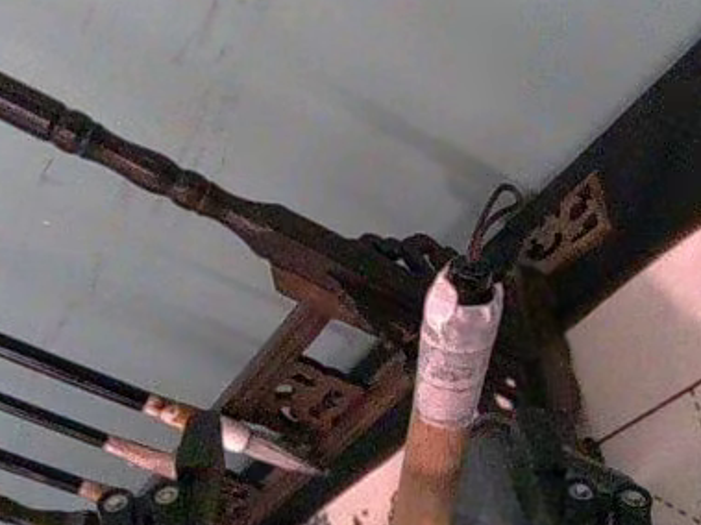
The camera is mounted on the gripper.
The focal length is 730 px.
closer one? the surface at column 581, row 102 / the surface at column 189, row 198 The surface at column 189, row 198.
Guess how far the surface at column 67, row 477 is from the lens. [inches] 13.6 inches.
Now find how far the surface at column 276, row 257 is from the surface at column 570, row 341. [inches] 5.0 inches.
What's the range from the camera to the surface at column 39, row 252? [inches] 17.1 inches.
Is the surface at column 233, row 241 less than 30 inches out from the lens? Yes.
